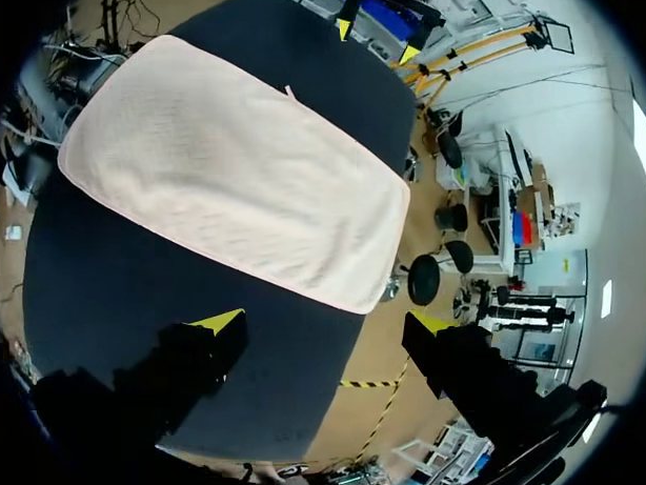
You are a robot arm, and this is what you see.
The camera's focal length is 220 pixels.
Comparing the towel near (234, 168) and the spot at (419, 278), the smaller distance from the camera belongs to the towel near (234, 168).
Comparing the spot at (433, 205) and the spot at (480, 243), the smaller distance from the camera belongs to the spot at (433, 205).
Comparing the spot at (236, 141) and the spot at (350, 78), the smaller distance from the camera belongs to the spot at (236, 141).
Comparing the spot at (377, 64) and the spot at (187, 143), the smaller distance from the camera belongs to the spot at (187, 143).
Between the towel near (234, 168) and the spot at (187, 143), the distance is 0.09 m.
